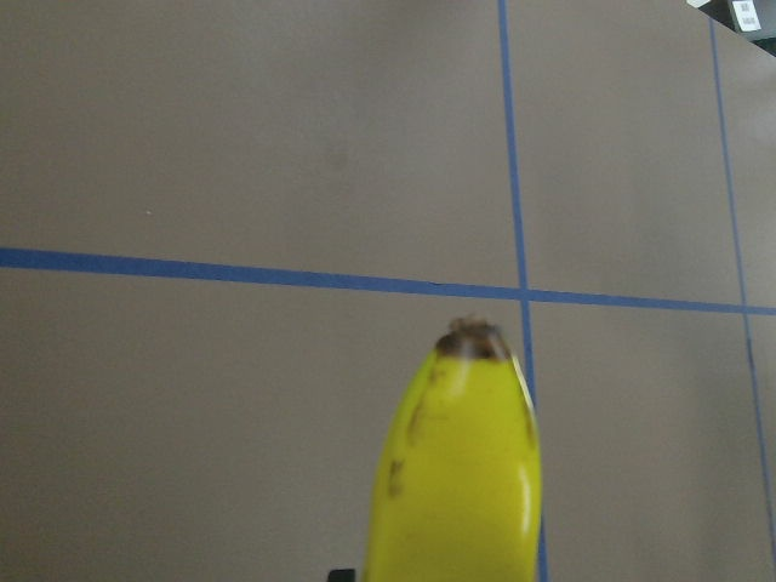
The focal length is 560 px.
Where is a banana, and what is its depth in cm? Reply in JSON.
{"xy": [456, 496], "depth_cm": 11.4}
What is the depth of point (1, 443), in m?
0.28
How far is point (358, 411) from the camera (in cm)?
38.7
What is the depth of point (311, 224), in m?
0.39
